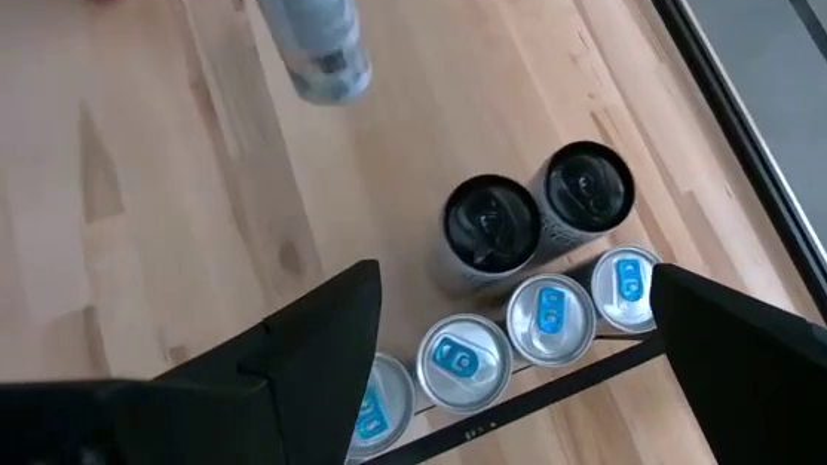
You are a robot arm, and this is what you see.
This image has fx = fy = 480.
1. On which side, left or right, of the fingers is the black-topped can located at (x=584, y=183)?
Right
2. remaining gripper advance to the black-topped can located at (x=584, y=183) (cm)?
Approx. 16.6 cm
